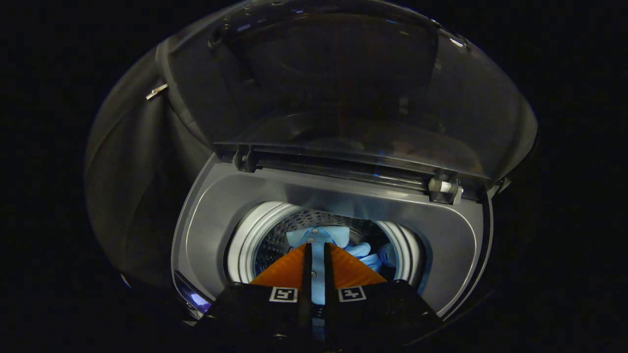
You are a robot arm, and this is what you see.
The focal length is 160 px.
Q1. Distance of pixel 255,149 relative to pixel 260,157? Give it in inches. Format: JSON
A1. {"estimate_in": 0.7}

Q2. What distance is pixel 414,183 from the camera at? Give it in inches. Format: JSON
A2. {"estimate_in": 5.9}

Q3. At what distance from the camera does pixel 218,174 appear? Give it in inches. Format: JSON
A3. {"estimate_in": 8.1}

Q4. I want to know how far pixel 413,176 is from the camera. Give it in inches. Format: JSON
A4. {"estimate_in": 5.9}

Q5. Pick the farther one: pixel 255,149 or pixel 378,189. Format: JSON
A5. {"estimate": "pixel 255,149"}

Q6. I'd like to know the distance between pixel 378,189 and pixel 249,156. Give it in inches. Format: JSON
A6. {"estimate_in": 6.3}

